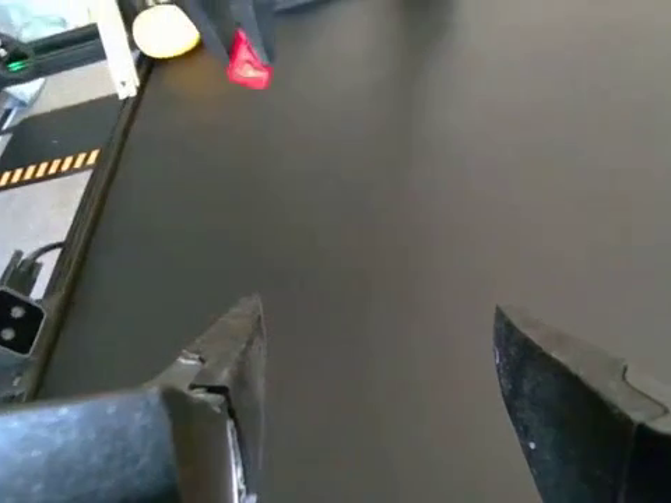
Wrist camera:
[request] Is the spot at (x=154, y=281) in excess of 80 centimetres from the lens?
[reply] No
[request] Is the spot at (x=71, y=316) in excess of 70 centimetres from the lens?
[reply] No
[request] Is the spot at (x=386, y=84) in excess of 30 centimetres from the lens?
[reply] Yes
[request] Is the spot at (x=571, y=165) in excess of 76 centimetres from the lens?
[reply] No
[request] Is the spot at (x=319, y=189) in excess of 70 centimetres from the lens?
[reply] No
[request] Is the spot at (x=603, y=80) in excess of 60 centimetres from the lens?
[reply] No
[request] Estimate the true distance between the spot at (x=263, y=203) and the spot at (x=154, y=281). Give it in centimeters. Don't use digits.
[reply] Eleven centimetres
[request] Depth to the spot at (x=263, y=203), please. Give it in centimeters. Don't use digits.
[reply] Thirty-nine centimetres
